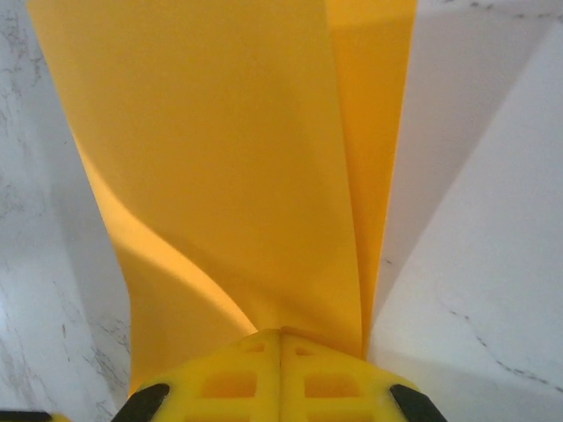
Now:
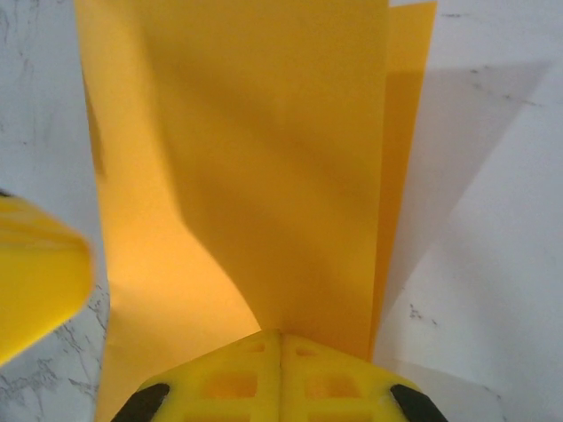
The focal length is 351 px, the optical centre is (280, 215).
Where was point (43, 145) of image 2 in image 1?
[52, 211]
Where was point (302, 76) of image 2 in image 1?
[212, 71]
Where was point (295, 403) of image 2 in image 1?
on the gripper
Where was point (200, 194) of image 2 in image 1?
[169, 209]
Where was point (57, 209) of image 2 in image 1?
[75, 263]
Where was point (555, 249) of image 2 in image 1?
[471, 148]
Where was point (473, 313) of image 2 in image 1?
[419, 240]
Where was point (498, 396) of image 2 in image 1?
[467, 317]
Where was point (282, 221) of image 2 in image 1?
[235, 209]
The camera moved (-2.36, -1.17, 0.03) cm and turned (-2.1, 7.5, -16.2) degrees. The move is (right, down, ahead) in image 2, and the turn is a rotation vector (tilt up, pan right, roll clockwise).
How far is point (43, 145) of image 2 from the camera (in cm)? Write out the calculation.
Same point in image 1: (52, 211)
Lens distortion: small
With the camera's turn undone = (52, 211) rotated by (2.1, -7.5, 16.2) degrees = (-7, 120)
Disparity in x = -7 - 43 = -50 px
Pixels from centre = -7 - 280 = -287 px
Depth = (focal length * move right - pixels from centre * move ahead) / disparity = (351 * (-2.36) - (-287) * 0.03) / (-50) = (-828.36 - (-8.61)) / (-50) = -819.75 / (-50) = 16.4 cm
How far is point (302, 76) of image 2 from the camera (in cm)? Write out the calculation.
Same point in image 1: (212, 71)
Lens distortion: small
With the camera's turn undone = (212, 71) rotated by (2.1, -7.5, 16.2) degrees = (209, 31)
Disparity in x = 209 - 302 = -93 px
Pixels from centre = 209 - 280 = -71 px
Depth = (focal length * move right - pixels from centre * move ahead) / disparity = (351 * (-2.36) - (-71) * 0.03) / (-93) = (-828.36 - (-2.13)) / (-93) = -826.23 / (-93) = 8.9 cm
